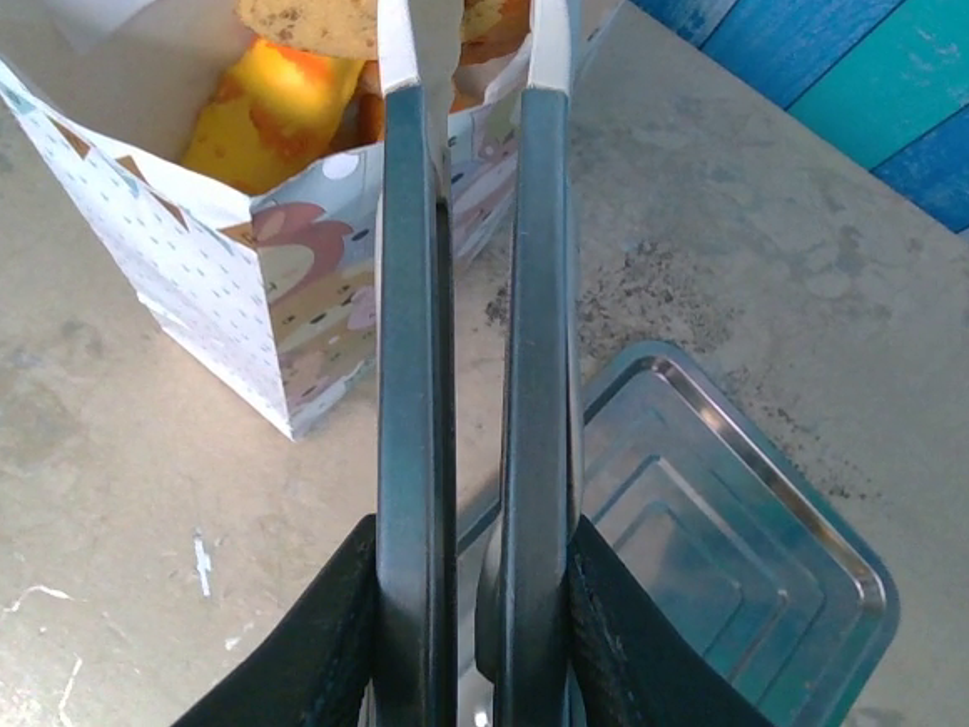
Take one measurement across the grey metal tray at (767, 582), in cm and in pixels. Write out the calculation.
Actual size ~ 26.0 cm
Opposite edges: (588, 392), (863, 684)
Size in the image = sqrt((863 - 588)**2 + (684 - 392)**2) = 401 px
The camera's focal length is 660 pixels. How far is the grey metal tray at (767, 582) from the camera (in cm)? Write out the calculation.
Depth = focal length * actual size / size in the image = 660 * 26.0 / 401 = 42.8 cm
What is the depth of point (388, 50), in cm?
10.4
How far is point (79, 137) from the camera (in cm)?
16.6
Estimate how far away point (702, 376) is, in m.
0.466
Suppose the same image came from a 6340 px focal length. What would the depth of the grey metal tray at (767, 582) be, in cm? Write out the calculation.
Depth = focal length * actual size / size in the image = 6340 * 26.0 / 401 = 411.1 cm
